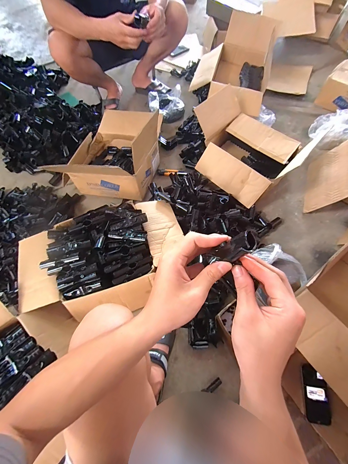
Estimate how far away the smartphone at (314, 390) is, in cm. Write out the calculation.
Edges: (309, 363), (314, 424)
True size across the view ≈ 18.2 cm
Apparent size = sqrt((314 - 309)^2 + (424 - 363)^2) = 61 px
Focal length ≈ 200 px
Depth = focal length * true size / apparent size = 200 * 18.2 / 61 = 59.7 cm
